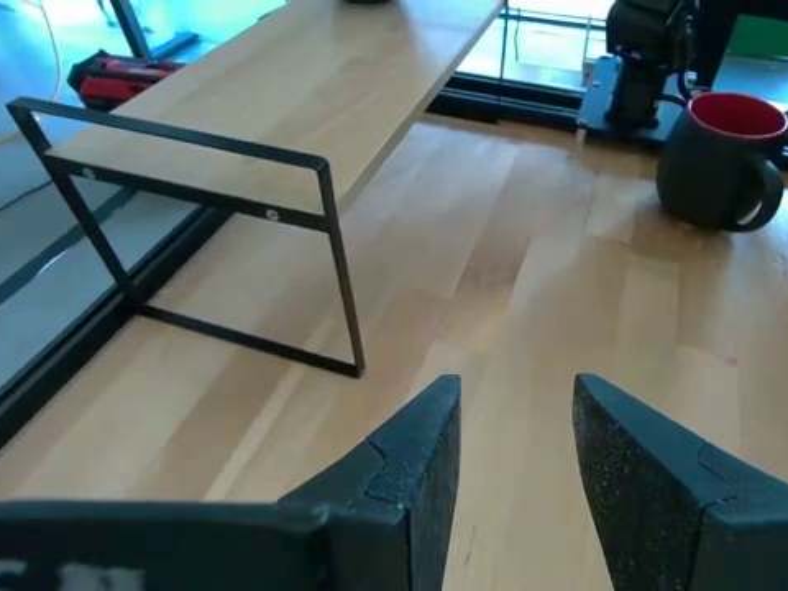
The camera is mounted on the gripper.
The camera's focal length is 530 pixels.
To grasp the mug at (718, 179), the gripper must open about 10 centimeters.
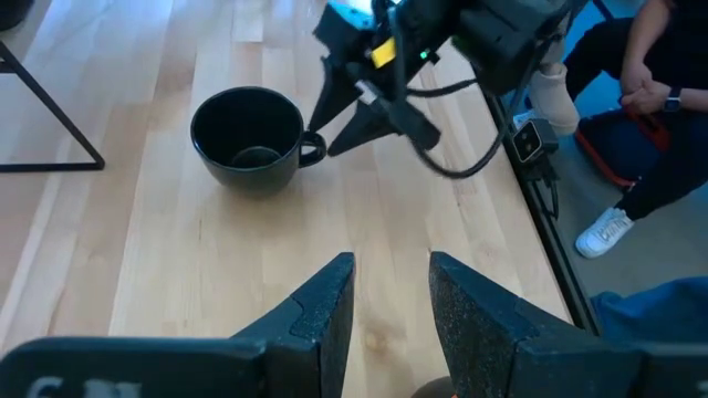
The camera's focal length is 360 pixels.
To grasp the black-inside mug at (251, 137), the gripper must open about 11 centimeters.
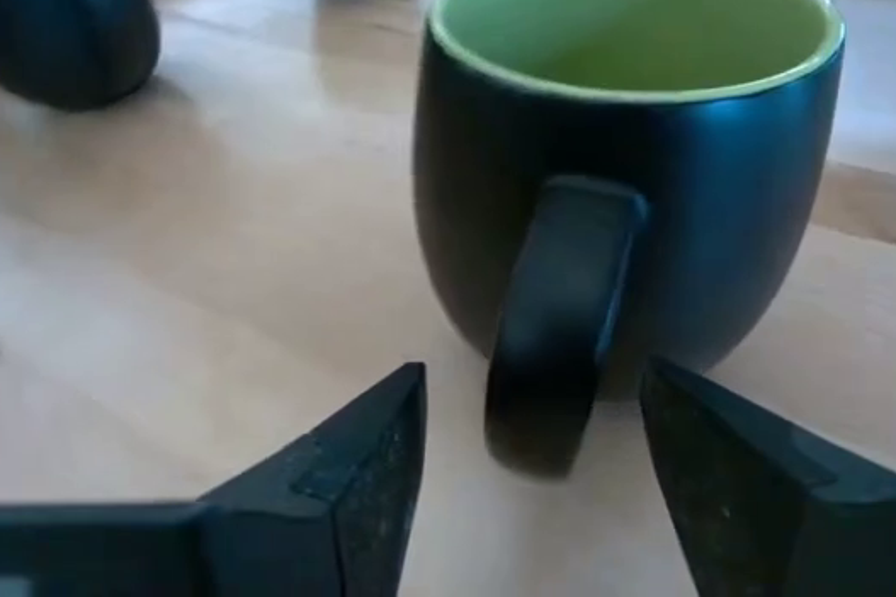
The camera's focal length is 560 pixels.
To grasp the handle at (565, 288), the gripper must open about 2 centimeters.
